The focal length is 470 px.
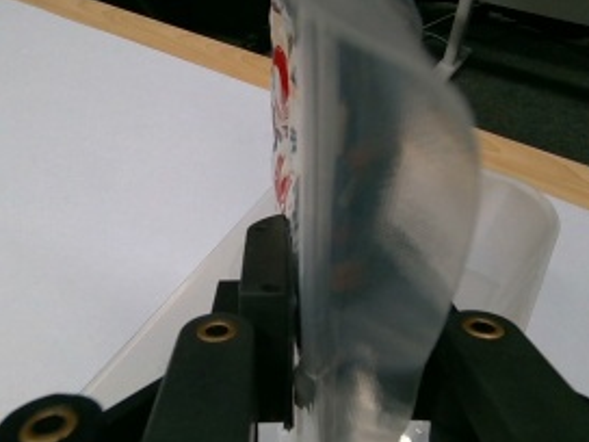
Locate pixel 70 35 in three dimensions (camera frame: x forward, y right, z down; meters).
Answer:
(0.496, -0.240, -0.198)

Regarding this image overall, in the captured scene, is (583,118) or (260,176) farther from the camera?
(583,118)

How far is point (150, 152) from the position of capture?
0.377 m

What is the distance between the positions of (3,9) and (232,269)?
470 mm

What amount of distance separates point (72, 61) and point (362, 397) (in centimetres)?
48.9

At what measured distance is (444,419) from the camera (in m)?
0.075

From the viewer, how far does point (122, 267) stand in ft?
0.994

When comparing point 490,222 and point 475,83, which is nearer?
point 490,222

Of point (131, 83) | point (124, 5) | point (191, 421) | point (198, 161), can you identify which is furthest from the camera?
point (124, 5)

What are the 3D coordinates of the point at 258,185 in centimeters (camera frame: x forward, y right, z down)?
(35.5, -2.7, -2.7)

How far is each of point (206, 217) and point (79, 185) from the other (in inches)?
4.15

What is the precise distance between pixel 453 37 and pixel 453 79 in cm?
13.7

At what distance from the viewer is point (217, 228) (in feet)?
1.072

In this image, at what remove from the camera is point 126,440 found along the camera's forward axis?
65 millimetres

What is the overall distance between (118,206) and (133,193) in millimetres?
16

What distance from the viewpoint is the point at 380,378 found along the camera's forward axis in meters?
0.074

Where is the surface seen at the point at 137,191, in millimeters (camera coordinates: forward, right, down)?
(348, -117, -22)

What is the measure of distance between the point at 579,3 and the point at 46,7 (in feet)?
4.593

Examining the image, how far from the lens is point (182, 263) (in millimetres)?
307

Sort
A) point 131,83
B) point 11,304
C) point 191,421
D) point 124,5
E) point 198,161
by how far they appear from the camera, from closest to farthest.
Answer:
point 191,421 < point 11,304 < point 198,161 < point 131,83 < point 124,5

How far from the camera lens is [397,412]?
0.076m

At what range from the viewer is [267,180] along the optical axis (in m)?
0.358

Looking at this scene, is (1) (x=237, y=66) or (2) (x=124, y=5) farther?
(2) (x=124, y=5)
